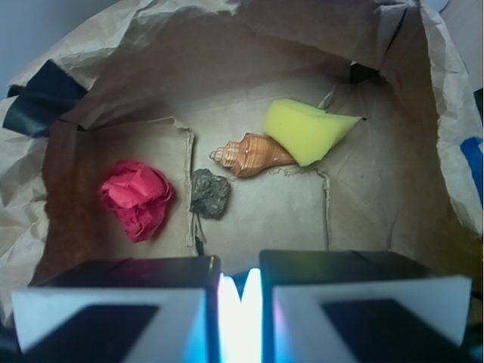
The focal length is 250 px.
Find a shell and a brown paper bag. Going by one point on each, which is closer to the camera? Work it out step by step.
Shell: pixel (253, 153), depth ≈ 18.4 cm
Brown paper bag: pixel (67, 54), depth ≈ 11.7 cm
Compare the depths: 11.7 < 18.4
Answer: brown paper bag
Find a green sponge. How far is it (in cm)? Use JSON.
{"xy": [305, 131], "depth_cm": 17.1}
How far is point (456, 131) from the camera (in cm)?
10.1
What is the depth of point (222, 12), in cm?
13.5
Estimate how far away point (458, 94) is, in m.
0.10
